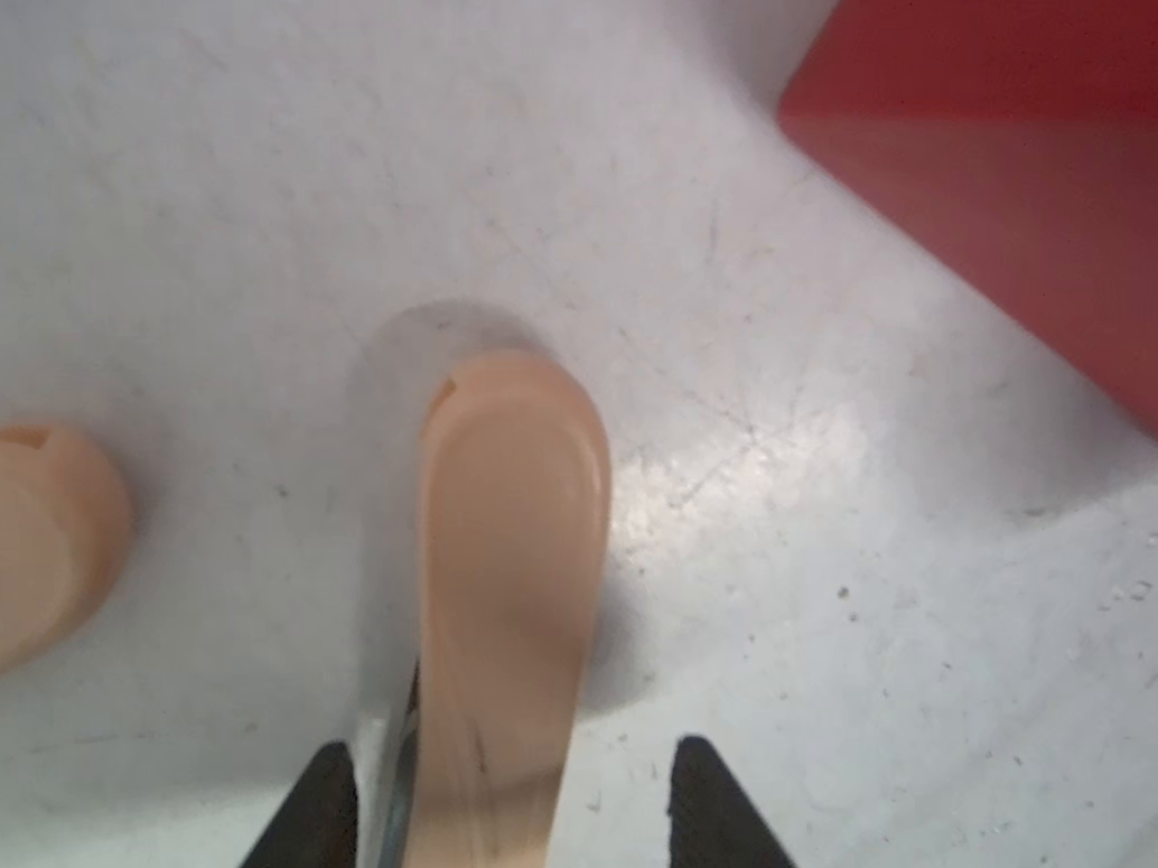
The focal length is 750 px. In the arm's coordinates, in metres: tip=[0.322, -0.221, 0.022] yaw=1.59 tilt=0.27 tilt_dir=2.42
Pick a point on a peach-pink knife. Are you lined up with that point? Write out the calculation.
Peach-pink knife: pixel (517, 557)
Where the gripper would land: (480, 770)
Gap right in the picture ≈ 0.004 m
Gap up in the picture ≈ 0.031 m
Picture right, in the arm's axes = (cos(yaw), sin(yaw)) = (cos(1.59), sin(1.59)) = (-0.019, 1.000)
Picture up, in the arm's axes = (-sin(yaw), cos(yaw)) = (-1.000, -0.019)
Move = gap right × picture right + gap up × picture up = 0.004 × (-0.019, 1.000) + 0.031 × (-1.000, -0.019) = (-0.031, 0.003) m
New position = tip + move = (0.322, -0.221) + (-0.031, 0.003) = (0.291, -0.218) m
Length of the move = √((-0.031)² + 0.003²) = 0.031 m
Lined up (within 0.02 m)? 0.031 ≥ 0.02, so no
